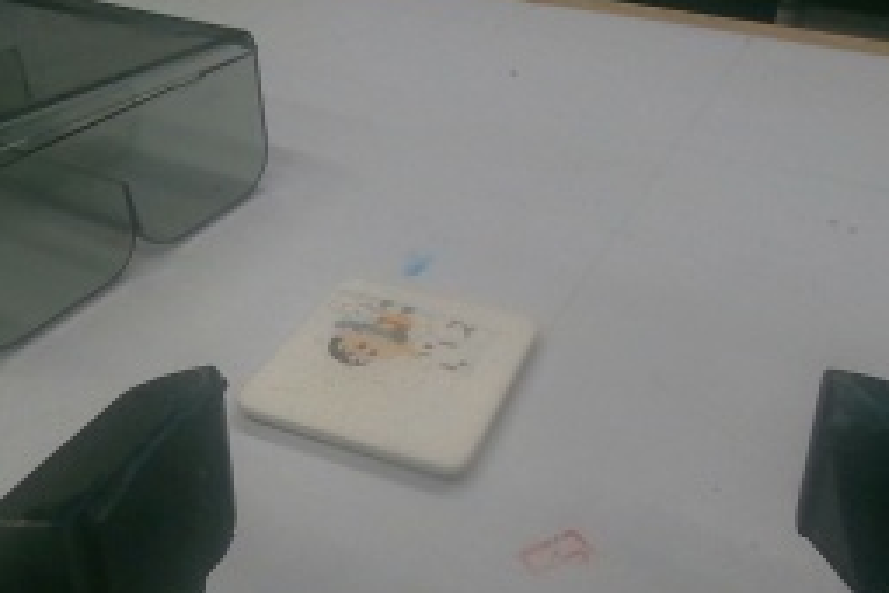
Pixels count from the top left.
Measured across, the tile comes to 2.2 inches.
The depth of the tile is 7.3 inches.
